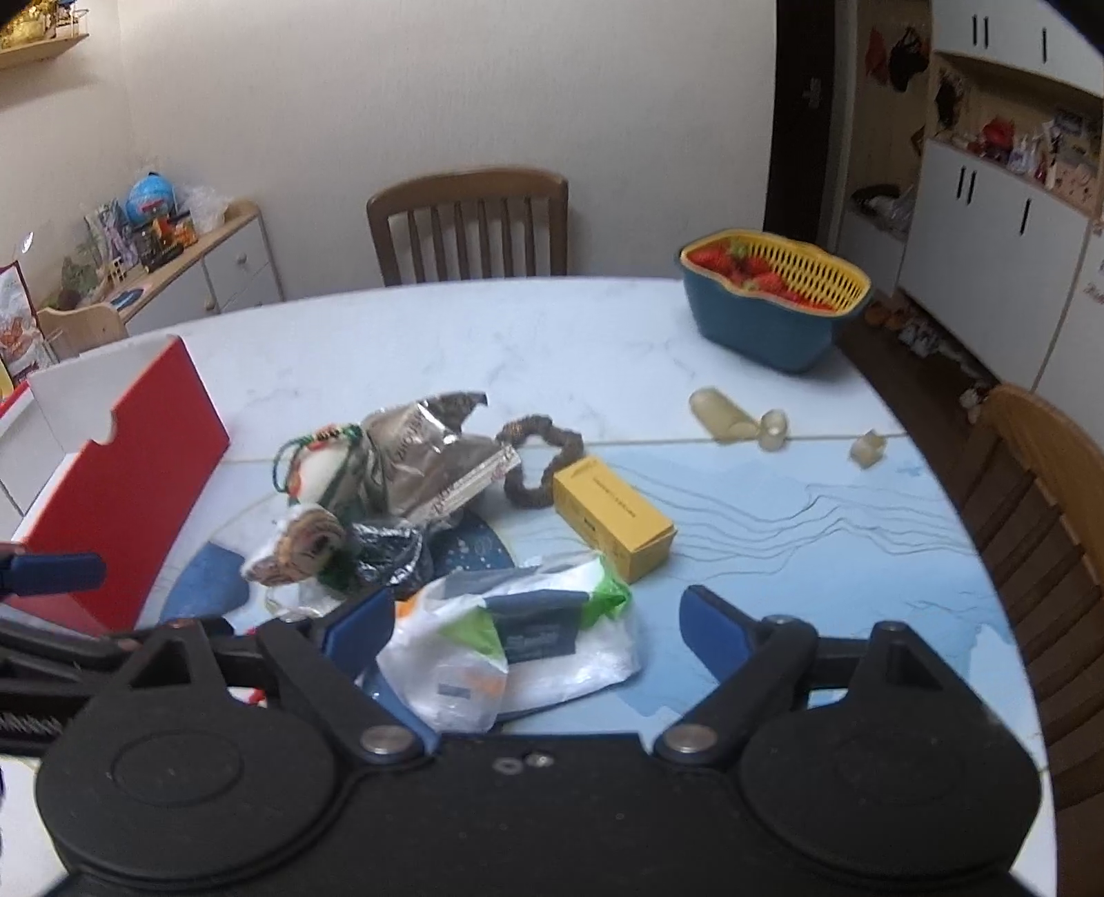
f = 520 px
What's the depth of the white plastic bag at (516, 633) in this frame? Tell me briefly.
0.211 m or so.
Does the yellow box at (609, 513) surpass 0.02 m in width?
yes
